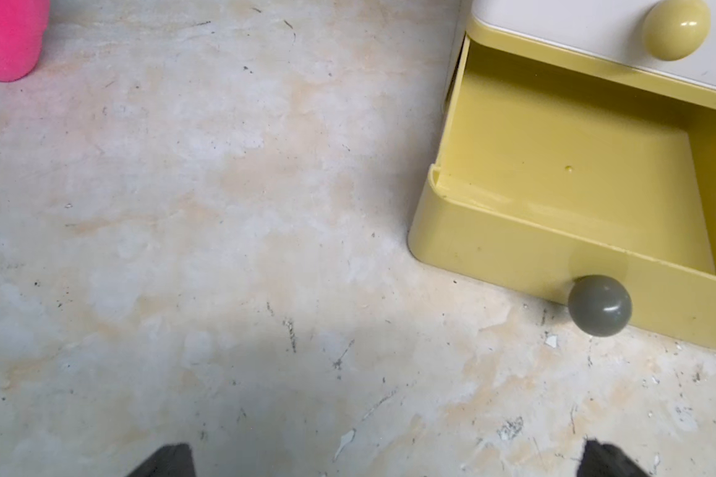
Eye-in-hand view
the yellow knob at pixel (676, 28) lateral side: Right.
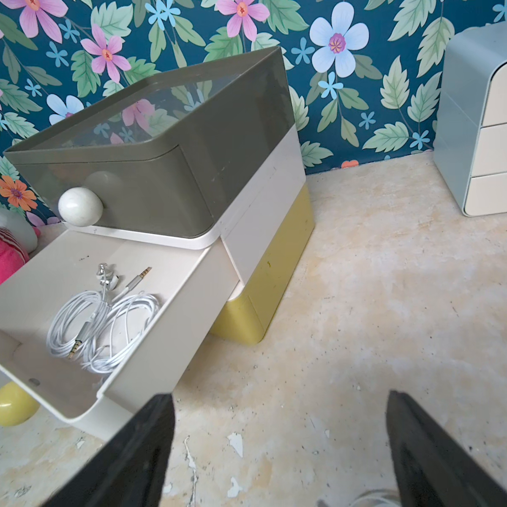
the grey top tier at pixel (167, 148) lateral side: Left.
